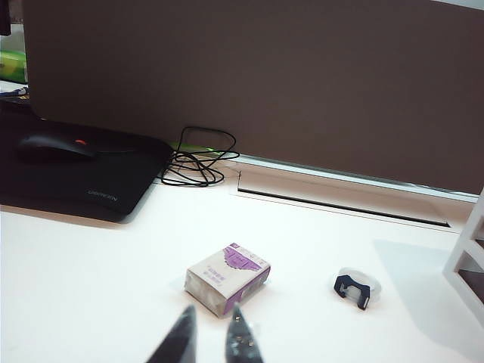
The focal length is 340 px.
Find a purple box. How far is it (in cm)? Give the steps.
Pixel: (228, 277)
Edge pixels: (200, 302), (250, 252)
Size in the image = √((250 - 200)² + (302 - 252)²) = 71 px
Actual size ≈ 7.6 cm
Distance from the camera = focal length × actual size / size in the image = 340 × 7.6 / 71 = 36.4 cm
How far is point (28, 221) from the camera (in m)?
0.413
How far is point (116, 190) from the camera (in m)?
0.478
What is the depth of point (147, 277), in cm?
36.1
